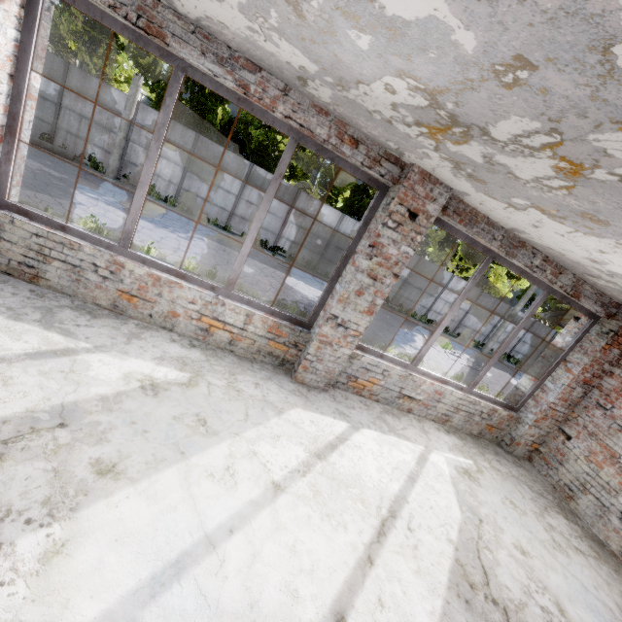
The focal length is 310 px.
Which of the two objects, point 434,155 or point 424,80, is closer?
point 424,80

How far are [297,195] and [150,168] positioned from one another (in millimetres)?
15110

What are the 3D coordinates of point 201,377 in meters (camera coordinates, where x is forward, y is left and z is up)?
(3.62, 1.27, -0.77)

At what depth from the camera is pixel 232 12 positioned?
2.29 metres

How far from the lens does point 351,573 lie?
243 cm

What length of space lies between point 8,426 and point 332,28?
336cm

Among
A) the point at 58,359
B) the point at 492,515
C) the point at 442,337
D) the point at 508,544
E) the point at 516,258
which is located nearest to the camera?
the point at 58,359

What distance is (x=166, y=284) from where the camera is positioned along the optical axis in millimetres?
3861

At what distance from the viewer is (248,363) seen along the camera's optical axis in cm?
433

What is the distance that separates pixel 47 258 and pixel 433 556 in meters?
5.14

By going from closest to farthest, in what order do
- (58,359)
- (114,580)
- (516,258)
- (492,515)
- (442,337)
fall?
(114,580) < (58,359) < (492,515) < (516,258) < (442,337)

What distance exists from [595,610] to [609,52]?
5.13 m

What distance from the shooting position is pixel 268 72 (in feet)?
10.4

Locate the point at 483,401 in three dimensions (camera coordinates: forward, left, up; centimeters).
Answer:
(556, -308, -162)

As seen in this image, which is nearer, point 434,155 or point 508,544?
point 434,155

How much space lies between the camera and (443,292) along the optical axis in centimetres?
2150

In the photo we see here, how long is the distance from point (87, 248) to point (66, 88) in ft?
54.7

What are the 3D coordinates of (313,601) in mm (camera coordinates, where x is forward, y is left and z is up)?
(2143, -17, -1999)

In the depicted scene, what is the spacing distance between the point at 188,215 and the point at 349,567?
54.2 feet

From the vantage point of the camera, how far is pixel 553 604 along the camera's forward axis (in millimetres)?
3154

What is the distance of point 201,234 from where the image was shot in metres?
13.9

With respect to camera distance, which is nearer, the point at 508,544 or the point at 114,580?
the point at 114,580

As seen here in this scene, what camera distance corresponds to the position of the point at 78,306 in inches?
145
